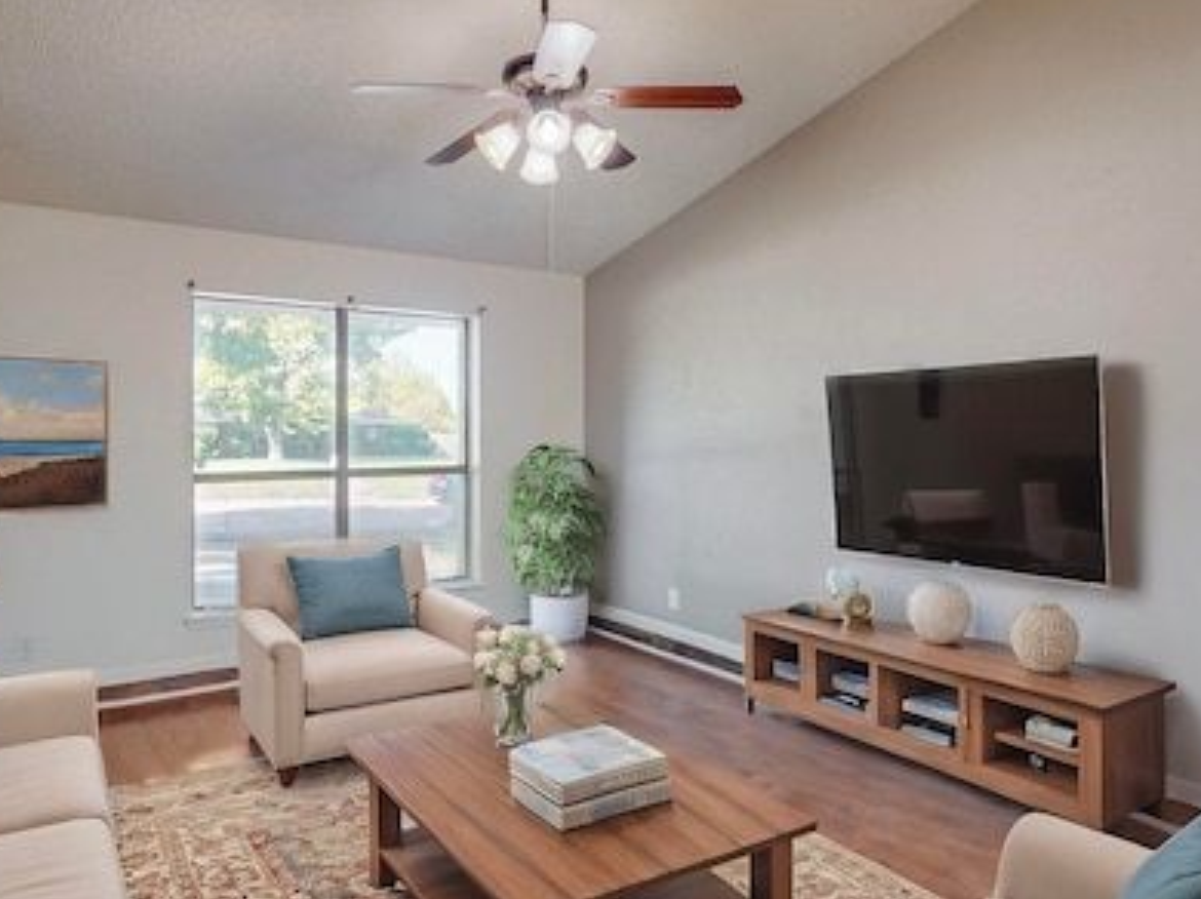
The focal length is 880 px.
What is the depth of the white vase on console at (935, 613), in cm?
358.8
